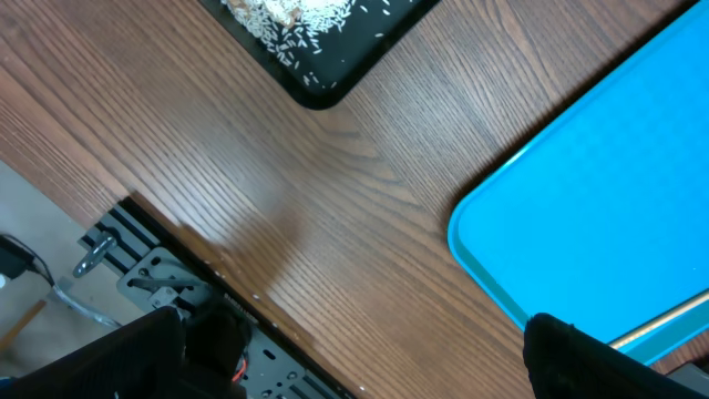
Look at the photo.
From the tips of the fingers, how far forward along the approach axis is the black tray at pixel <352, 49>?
25.7 cm
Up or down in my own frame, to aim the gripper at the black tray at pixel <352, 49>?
up
